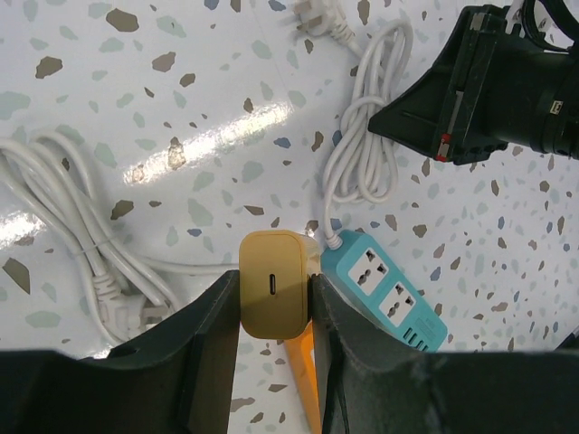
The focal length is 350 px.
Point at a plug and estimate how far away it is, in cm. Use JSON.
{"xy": [278, 259], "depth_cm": 13.9}
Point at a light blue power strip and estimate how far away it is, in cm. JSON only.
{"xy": [358, 268], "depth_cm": 31.7}
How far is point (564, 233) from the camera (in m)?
0.495
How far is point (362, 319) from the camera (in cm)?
9.3
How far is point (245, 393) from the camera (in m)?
0.314
